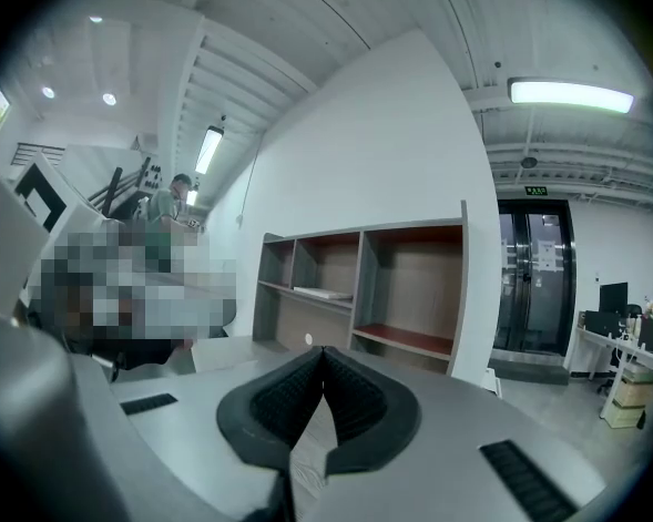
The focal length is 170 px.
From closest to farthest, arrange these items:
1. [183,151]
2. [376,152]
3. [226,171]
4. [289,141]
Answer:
[376,152] → [289,141] → [183,151] → [226,171]

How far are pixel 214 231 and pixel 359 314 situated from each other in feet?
9.962

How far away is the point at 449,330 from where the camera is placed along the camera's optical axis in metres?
0.364

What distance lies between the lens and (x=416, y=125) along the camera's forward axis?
502 millimetres

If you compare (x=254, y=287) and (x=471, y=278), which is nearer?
(x=471, y=278)

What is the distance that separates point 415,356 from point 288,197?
103.5 centimetres

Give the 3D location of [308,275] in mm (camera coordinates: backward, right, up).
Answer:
(-704, -75, -61)

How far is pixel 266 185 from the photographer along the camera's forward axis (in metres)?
1.308

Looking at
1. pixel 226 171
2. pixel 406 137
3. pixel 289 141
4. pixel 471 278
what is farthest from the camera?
pixel 226 171

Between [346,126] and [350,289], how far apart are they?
2.758 feet

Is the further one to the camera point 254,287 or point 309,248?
point 254,287

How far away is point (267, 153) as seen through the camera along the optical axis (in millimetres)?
1457

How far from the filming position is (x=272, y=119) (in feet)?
5.203

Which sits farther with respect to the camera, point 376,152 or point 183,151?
point 183,151

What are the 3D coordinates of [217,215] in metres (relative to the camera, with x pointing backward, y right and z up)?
(-2.619, -1.928, 0.821)

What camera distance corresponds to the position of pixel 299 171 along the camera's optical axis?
0.986 metres

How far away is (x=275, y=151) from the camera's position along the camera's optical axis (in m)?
1.330

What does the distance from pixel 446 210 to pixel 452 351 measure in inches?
14.84

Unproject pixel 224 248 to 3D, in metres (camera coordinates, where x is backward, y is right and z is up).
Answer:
(-1.913, -1.285, 0.160)

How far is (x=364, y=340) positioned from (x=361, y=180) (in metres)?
0.602

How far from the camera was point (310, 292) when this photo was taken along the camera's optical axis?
56.4 centimetres

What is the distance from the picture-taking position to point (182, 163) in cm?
215.9

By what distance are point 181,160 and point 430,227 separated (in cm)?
362.8
